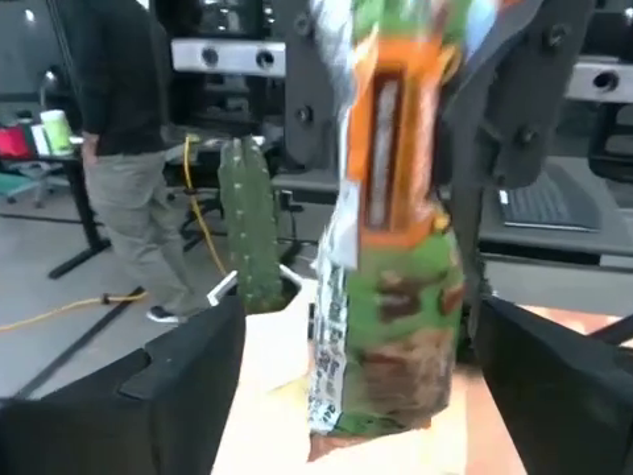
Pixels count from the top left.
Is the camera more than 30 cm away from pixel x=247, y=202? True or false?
true

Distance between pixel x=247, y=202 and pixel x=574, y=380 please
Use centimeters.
50.5

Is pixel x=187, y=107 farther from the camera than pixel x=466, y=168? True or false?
true

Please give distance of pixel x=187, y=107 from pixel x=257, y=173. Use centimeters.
38.1

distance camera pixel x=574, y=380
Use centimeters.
7.0

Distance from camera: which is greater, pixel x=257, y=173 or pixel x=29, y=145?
pixel x=29, y=145

